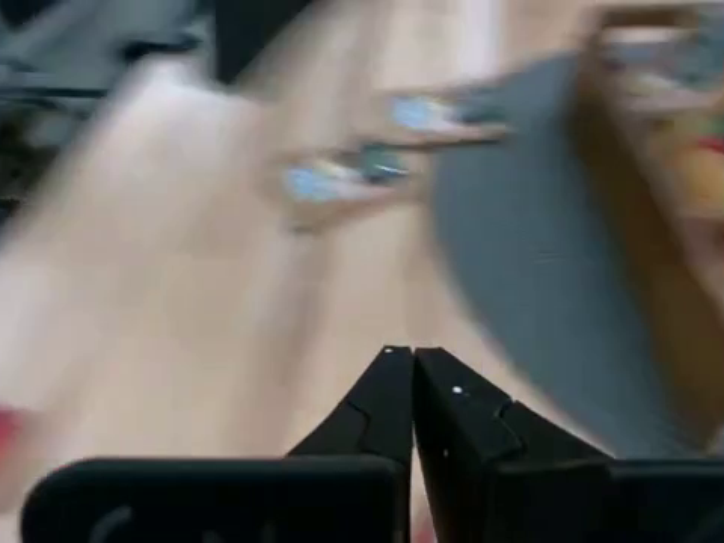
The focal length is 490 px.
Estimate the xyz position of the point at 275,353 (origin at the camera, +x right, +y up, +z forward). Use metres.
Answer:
(-0.038, -0.036, 0.212)

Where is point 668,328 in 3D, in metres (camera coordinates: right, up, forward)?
(0.121, -0.022, 0.191)

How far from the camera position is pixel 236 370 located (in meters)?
0.208

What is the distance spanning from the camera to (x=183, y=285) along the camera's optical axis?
24.0 centimetres

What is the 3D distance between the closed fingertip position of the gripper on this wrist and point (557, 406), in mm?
110

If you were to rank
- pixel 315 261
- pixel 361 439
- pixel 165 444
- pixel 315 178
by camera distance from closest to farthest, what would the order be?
pixel 361 439 → pixel 165 444 → pixel 315 261 → pixel 315 178

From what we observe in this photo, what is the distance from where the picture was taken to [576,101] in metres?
0.310

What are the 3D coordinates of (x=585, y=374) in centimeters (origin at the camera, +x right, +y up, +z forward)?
(9.1, -4.2, 19.8)

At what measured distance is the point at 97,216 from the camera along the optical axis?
27.7cm

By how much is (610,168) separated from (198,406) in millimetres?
232

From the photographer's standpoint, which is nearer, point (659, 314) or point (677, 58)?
point (659, 314)

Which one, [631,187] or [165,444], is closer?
[165,444]

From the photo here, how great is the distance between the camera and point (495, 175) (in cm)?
28.2

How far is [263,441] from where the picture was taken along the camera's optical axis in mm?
188

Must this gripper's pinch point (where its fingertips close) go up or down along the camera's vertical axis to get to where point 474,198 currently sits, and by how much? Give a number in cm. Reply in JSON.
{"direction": "up", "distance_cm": 5.9}

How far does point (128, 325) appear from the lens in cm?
22.6

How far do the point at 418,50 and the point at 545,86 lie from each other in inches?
4.10

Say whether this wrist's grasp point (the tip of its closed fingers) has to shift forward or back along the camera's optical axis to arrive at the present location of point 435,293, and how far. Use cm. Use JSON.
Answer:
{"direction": "forward", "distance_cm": 12.0}

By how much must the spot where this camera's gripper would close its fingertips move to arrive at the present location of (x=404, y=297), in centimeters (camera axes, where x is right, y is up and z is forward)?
(1.0, 0.7, 12.0)

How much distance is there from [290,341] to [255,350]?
0.051 feet

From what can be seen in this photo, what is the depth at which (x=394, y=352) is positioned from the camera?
99mm

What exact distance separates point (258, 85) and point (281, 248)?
16.9cm

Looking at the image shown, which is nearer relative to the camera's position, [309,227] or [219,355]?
[219,355]

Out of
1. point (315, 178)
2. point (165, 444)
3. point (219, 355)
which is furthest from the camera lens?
point (315, 178)

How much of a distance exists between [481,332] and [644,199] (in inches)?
3.70

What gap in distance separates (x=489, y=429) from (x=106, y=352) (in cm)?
20.1

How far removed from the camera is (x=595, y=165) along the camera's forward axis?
10.81 inches
